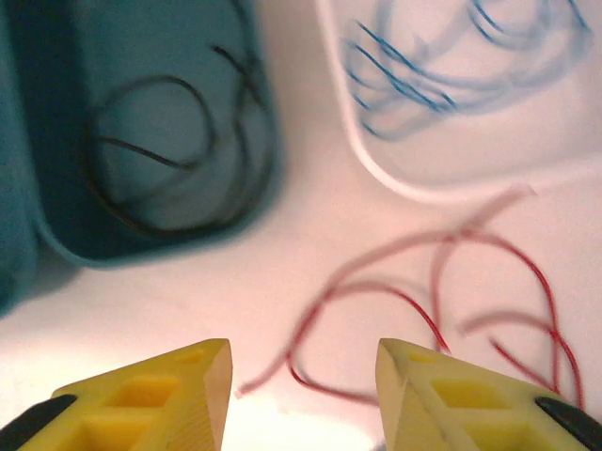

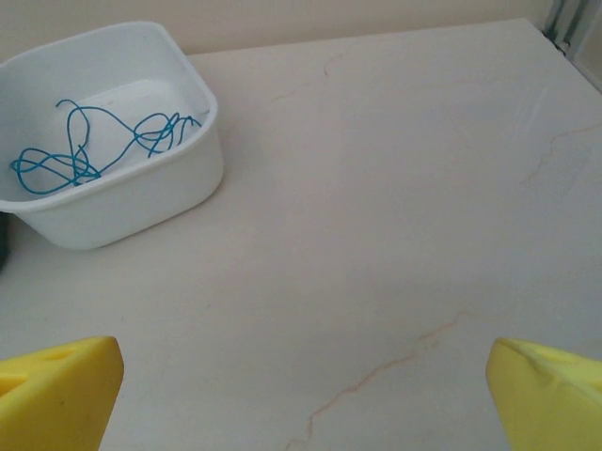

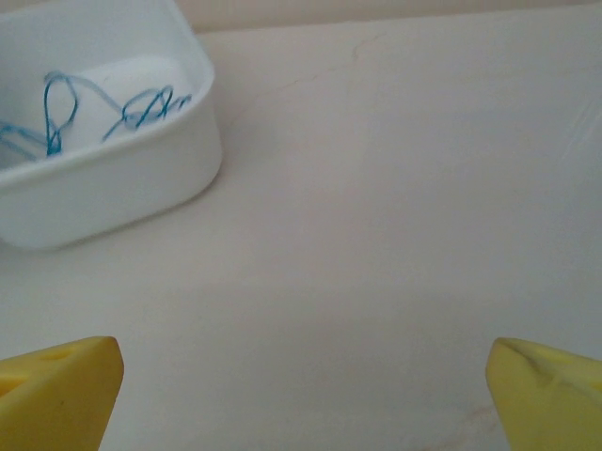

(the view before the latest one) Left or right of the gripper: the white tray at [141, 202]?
Left.
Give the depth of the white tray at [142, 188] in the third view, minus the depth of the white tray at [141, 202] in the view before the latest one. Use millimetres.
-46 millimeters.
